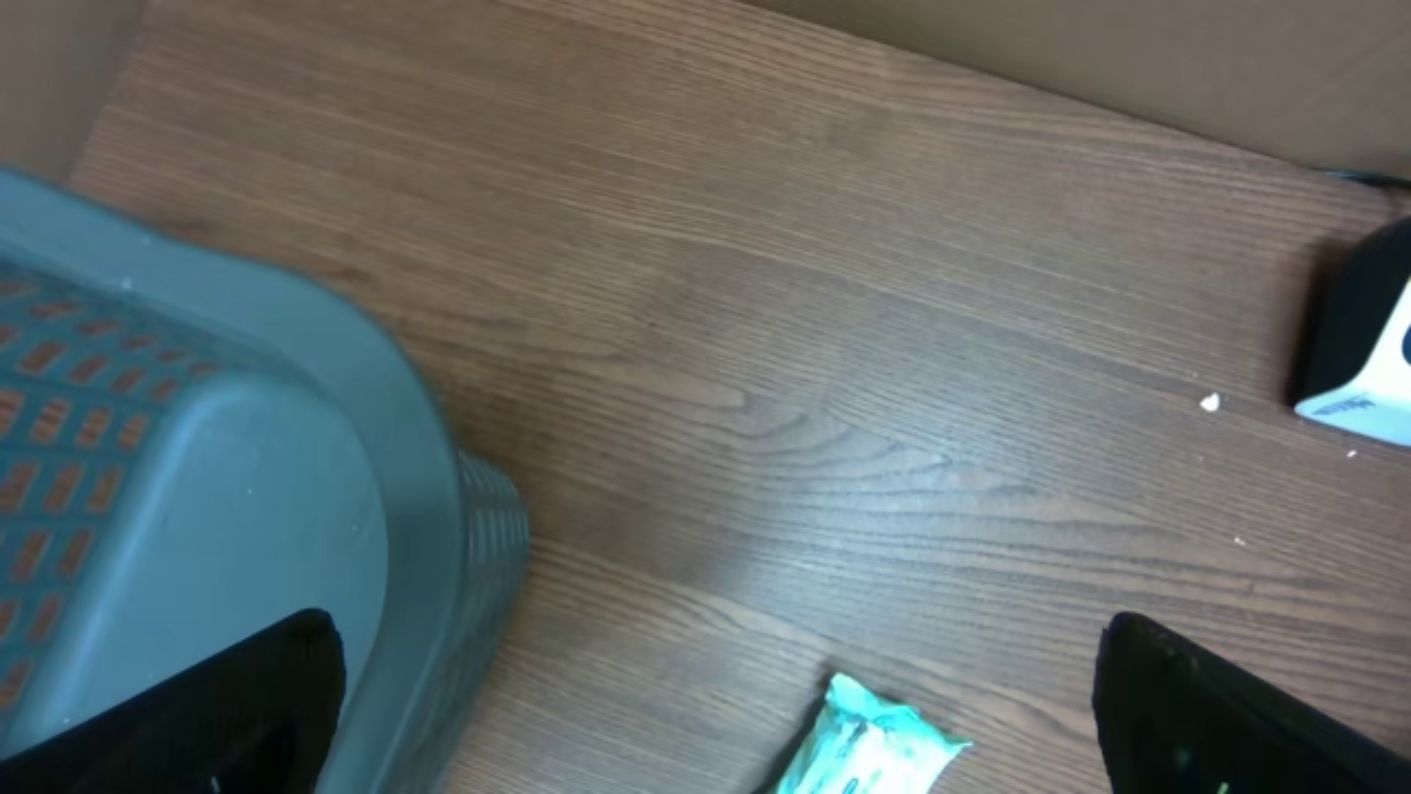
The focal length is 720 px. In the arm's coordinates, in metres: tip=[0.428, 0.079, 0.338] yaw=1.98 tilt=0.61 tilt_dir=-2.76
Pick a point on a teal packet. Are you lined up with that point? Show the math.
Teal packet: pixel (874, 750)
Where the gripper would land, going straight down: (695, 538)
Error right in the picture ≈ 0.099 m
Error up in the picture ≈ -0.112 m
Picture right, in the arm's axes = (cos(yaw), sin(yaw)) = (cos(1.98), sin(1.98)) = (-0.398, 0.917)
Picture up, in the arm's axes = (-sin(yaw), cos(yaw)) = (-0.917, -0.398)
Move = error right × picture right + error up × picture up = 0.099 × (-0.398, 0.917) + (-0.112) × (-0.917, -0.398) = (0.063, 0.135) m
Goal = tip + move = (0.428, 0.079) + (0.063, 0.135) = (0.491, 0.214) m
Distance to move = √(0.063² + 0.135²) = 0.149 m
Lined up (within 0.02 m)? 0.149 ≥ 0.02, so no
